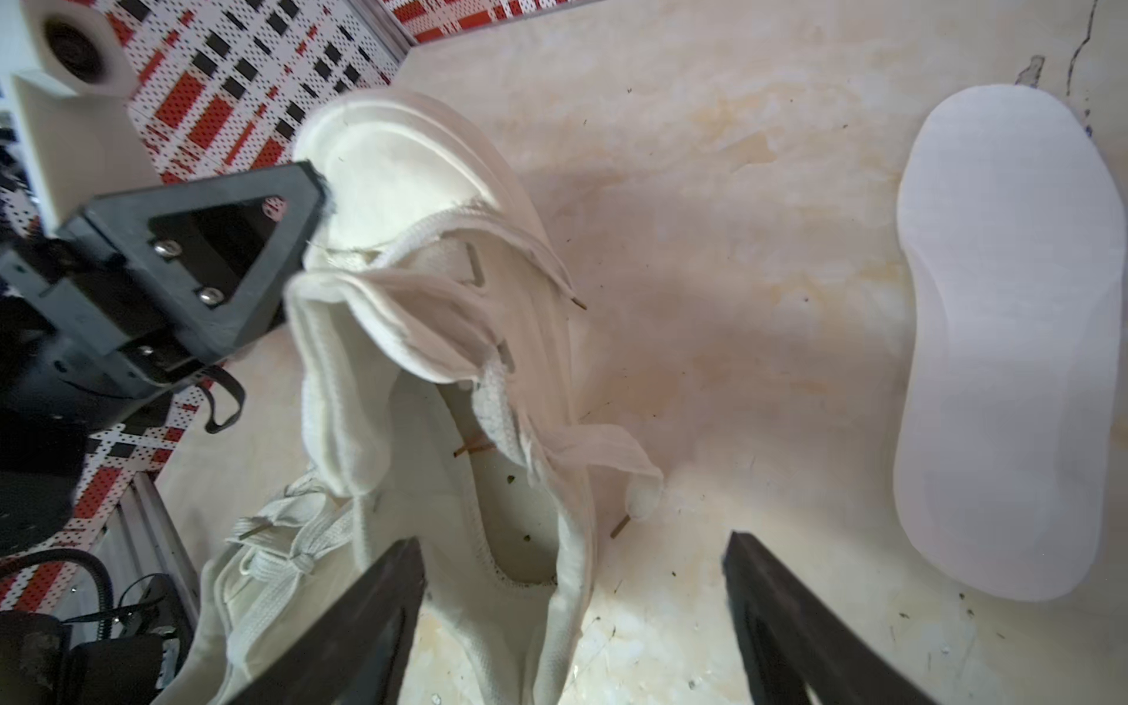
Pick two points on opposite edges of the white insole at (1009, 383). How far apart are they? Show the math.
Physical size ~ 25.0 cm
Edges: (1007, 598), (1014, 85)
Size in pixels = sqrt((1014 - 1007)**2 + (598 - 85)**2) = 513 px
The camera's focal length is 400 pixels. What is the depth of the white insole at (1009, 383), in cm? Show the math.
Depth = focal length * physical size / size in pixels = 400 * 25.0 / 513 = 19.5 cm
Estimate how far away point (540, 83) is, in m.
0.444
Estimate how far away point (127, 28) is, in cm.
45.9
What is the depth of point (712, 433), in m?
0.230
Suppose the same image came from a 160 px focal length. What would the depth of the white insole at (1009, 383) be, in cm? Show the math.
Depth = focal length * physical size / size in pixels = 160 * 25.0 / 513 = 7.8 cm
